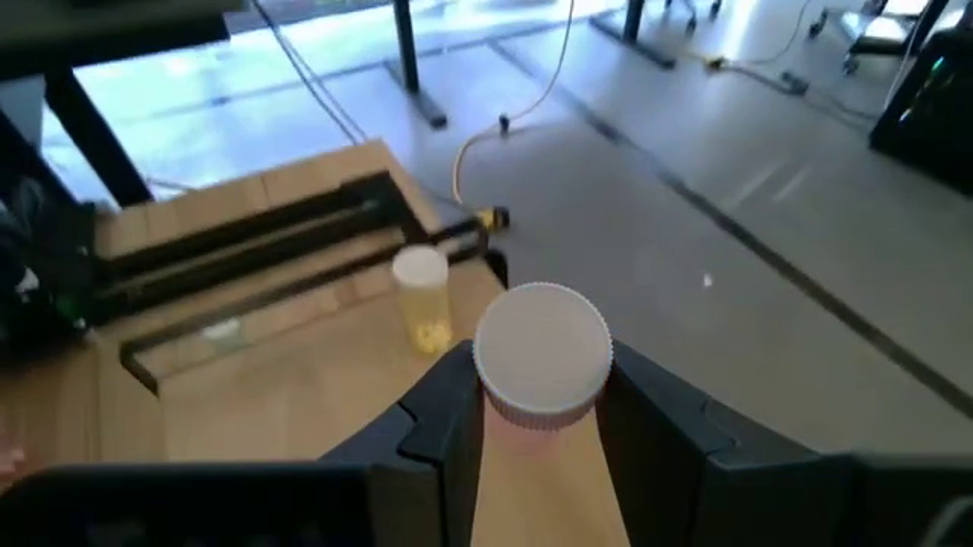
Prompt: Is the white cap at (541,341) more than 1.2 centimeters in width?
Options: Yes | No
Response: Yes

